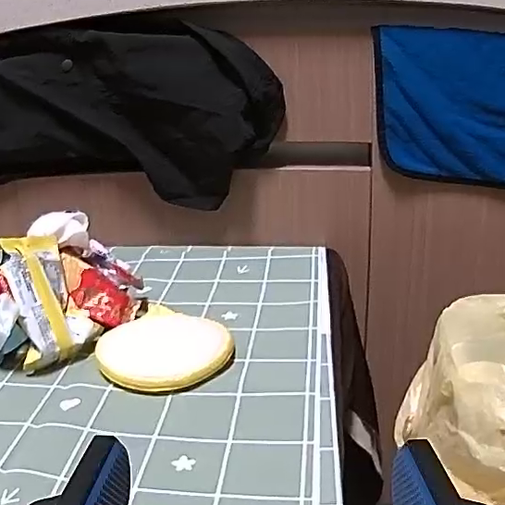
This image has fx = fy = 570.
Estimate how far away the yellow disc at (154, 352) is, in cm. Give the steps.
Real size: about 10.9 cm
Opposite edges: (94, 352), (232, 352)
Size in pixels = 232 - 94 = 138 px
Distance = focal length * real size / size in pixels = 570 * 10.9 / 138 = 45.0 cm
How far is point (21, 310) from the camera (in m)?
0.415
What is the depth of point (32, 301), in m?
0.424
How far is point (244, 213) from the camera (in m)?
0.660
